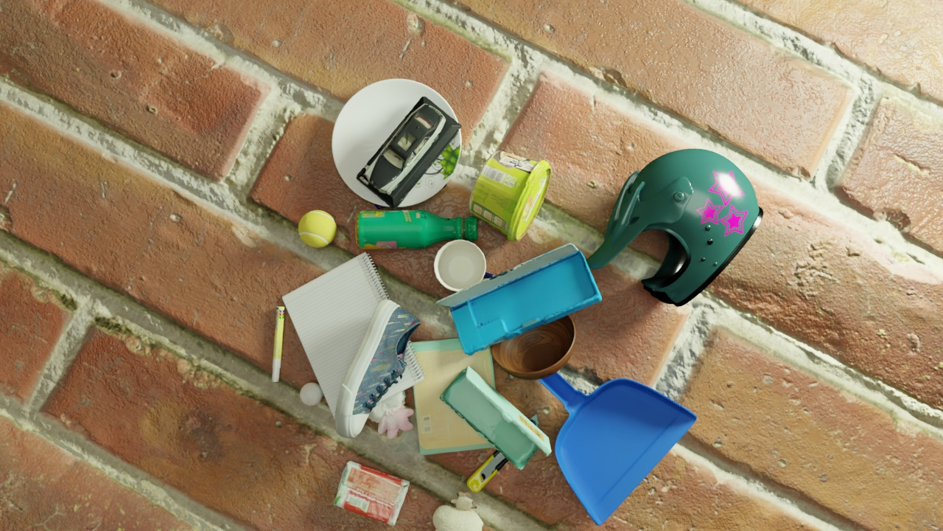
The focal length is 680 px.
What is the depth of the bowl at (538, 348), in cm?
115.2
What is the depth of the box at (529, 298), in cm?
108.9
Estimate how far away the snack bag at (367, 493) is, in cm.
116.8
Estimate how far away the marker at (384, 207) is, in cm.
120.8
